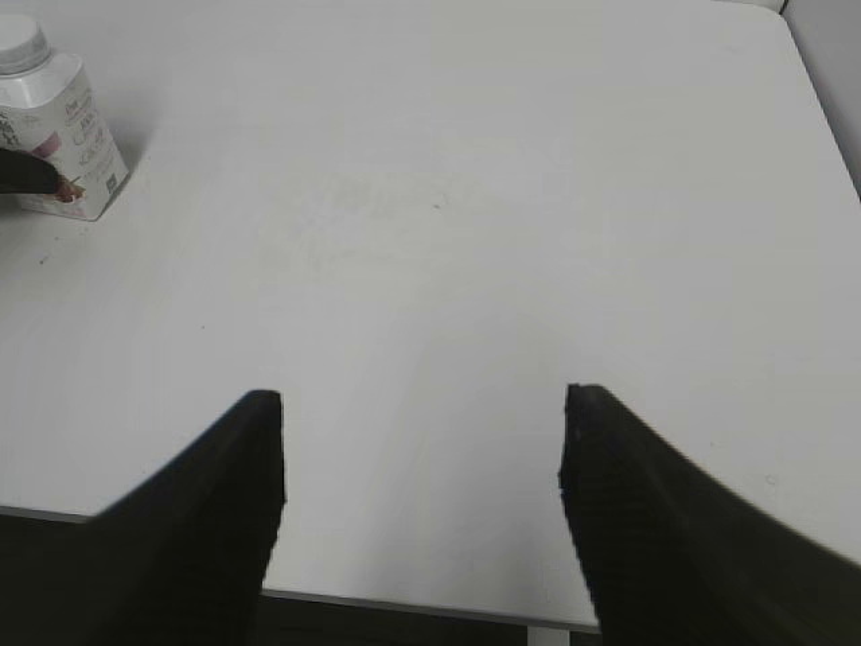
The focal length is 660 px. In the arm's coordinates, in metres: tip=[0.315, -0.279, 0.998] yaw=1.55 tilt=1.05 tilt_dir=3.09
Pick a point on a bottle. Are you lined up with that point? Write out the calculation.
Bottle: at (66, 135)
Where the gripper would land, going straight down: (395, 644)
Error right in the picture ≈ -0.202 m
Error up in the picture ≈ 0.270 m
Picture right, in the arm's axes = (cos(yaw), sin(yaw)) = (cos(1.55), sin(1.55)) = (0.021, 1.000)
Picture up, in the arm's axes = (-sin(yaw), cos(yaw)) = (-1.000, 0.021)
Move = error right × picture right + error up × picture up = -0.202 × (0.021, 1.000) + 0.270 × (-1.000, 0.021) = (-0.274, -0.196) m
New position = tip + move = (0.315, -0.279) + (-0.274, -0.196) = (0.041, -0.475) m
Length of the move = √((-0.274)² + (-0.196)²) = 0.337 m
Lined up (within 0.02 m)? 0.337 ≥ 0.02, so no
